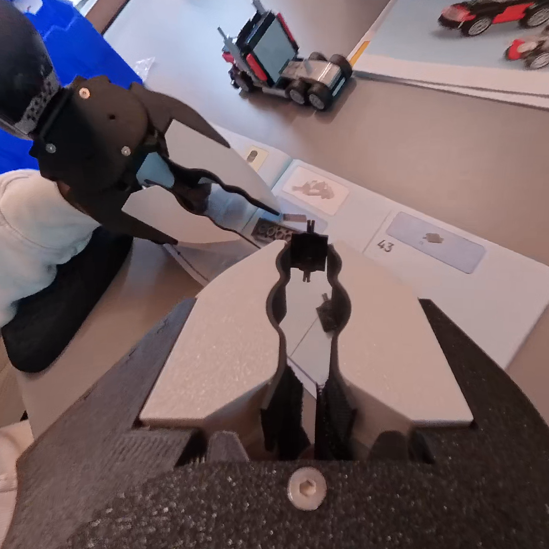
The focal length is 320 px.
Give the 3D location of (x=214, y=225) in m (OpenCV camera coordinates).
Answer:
(-0.039, -0.034, 0.226)

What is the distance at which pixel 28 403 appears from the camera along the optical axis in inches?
13.59

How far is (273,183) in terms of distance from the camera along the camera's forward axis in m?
0.26

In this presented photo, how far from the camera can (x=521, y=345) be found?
0.450ft

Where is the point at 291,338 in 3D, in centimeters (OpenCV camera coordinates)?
(1.3, 4.0, 20.6)

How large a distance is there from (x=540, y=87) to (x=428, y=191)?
0.278 ft

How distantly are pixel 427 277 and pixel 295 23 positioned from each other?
0.31 meters

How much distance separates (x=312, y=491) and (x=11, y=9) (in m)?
0.20

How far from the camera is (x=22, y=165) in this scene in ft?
1.43

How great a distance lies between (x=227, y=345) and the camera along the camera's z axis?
0.08 m

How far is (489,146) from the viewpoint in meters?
0.17

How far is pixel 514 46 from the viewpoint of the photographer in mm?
182

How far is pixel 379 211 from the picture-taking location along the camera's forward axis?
200 millimetres

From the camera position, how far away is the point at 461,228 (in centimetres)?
16.8

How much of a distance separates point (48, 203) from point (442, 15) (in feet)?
1.09

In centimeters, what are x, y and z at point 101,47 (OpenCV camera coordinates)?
(-20.7, -28.1, 41.7)
